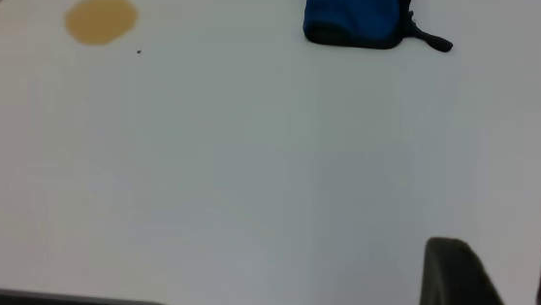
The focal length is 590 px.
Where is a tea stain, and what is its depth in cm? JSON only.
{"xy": [99, 19], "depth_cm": 62.0}
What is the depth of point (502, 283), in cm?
47.8
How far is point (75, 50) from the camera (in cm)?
60.0
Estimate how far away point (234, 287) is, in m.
0.478
